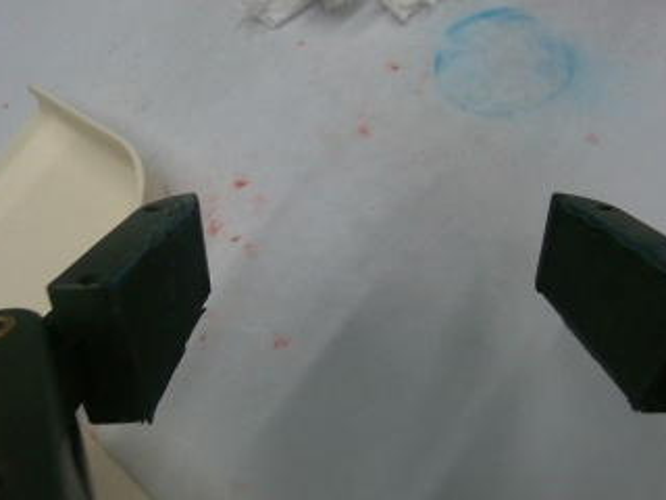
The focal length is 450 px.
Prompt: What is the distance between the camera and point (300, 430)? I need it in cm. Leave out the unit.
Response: 11.9

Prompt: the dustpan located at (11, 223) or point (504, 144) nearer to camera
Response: point (504, 144)

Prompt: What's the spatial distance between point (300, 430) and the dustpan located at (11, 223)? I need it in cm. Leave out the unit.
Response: 13.9

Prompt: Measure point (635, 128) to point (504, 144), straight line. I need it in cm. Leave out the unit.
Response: 3.8

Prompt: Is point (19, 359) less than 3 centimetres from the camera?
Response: no

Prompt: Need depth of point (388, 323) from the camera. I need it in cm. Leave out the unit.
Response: 12.5

